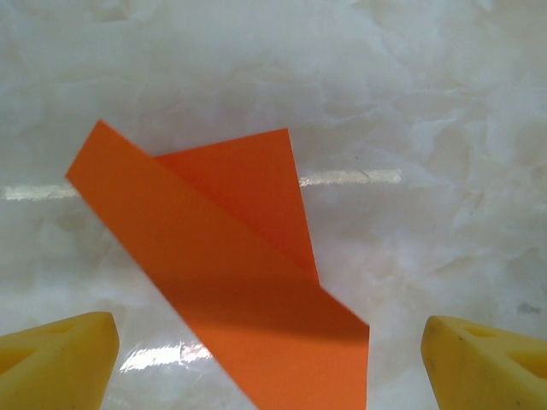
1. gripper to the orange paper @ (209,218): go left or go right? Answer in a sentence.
That's left.
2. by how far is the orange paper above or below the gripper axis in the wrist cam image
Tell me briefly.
Around 28 mm up, I think.
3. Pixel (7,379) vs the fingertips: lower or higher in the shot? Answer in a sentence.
In the shot, pixel (7,379) appears lower than the fingertips.
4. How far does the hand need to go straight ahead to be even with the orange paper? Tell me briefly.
Estimated 15 mm.
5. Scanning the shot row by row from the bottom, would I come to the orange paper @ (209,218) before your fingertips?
No.
